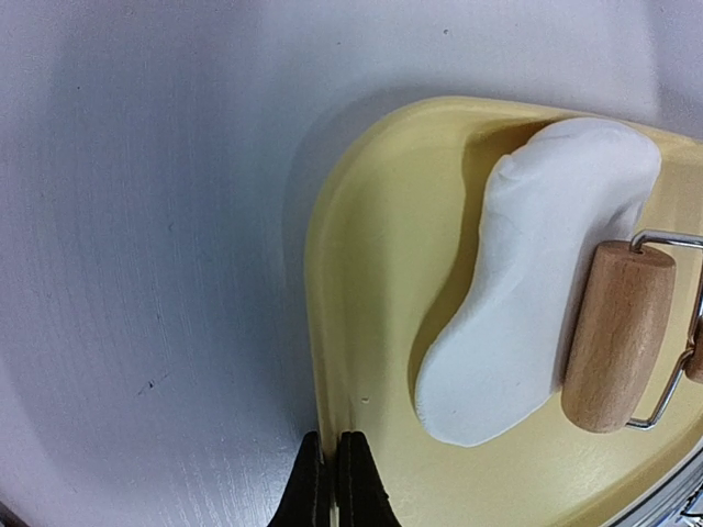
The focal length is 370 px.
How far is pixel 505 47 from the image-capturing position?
0.09 metres

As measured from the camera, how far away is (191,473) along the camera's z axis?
3.60 inches

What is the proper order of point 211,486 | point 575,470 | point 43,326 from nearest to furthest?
point 43,326, point 211,486, point 575,470

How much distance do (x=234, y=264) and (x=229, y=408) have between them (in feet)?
0.13

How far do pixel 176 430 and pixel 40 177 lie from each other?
7.4 centimetres

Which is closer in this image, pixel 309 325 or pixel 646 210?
pixel 309 325

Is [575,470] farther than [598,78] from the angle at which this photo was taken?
Yes

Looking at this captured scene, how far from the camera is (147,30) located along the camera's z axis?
0.07 meters

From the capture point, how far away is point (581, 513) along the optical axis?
0.549 ft

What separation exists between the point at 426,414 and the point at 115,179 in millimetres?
101

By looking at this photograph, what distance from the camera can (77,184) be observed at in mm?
69

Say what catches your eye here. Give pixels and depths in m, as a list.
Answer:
- tray [363,276]: 0.089 m
- roller [615,333]: 0.087 m
- dough [527,276]: 0.095 m

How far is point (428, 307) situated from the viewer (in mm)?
96

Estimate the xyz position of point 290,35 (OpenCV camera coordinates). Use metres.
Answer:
(-0.012, -0.049, 0.074)

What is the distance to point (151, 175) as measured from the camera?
73mm

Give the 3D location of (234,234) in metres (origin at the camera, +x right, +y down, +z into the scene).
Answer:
(-0.024, -0.005, 0.081)

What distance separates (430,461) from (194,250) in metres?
0.10

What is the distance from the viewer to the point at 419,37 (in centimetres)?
8.0
